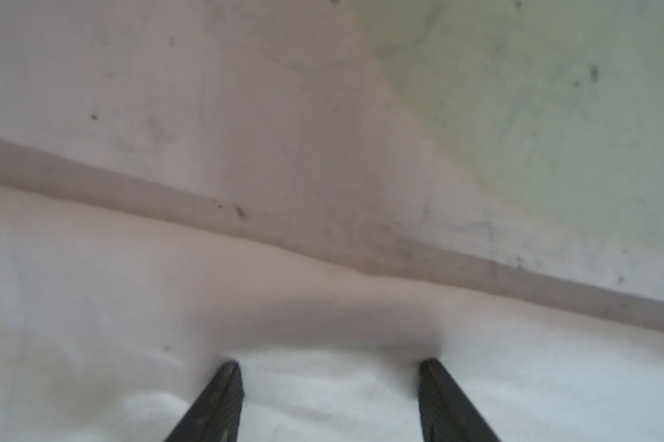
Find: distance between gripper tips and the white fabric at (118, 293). 0.060 m.
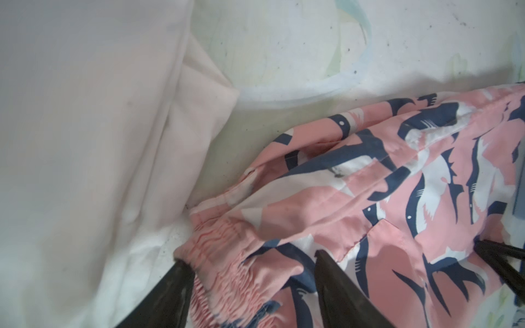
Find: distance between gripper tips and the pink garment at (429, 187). 0.223 m.
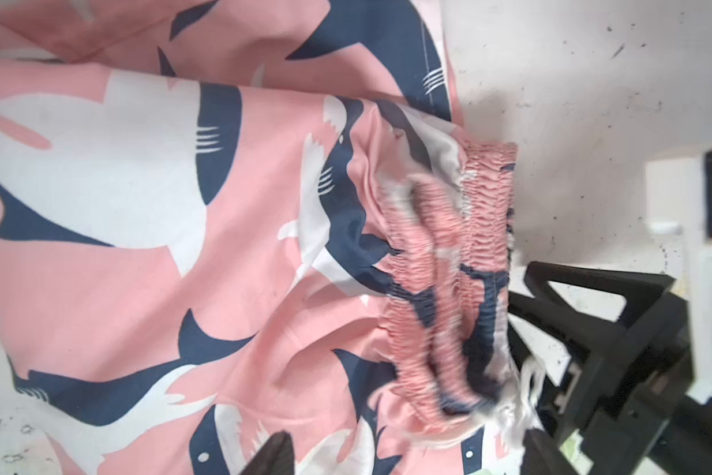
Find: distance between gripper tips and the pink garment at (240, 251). 0.107 m.
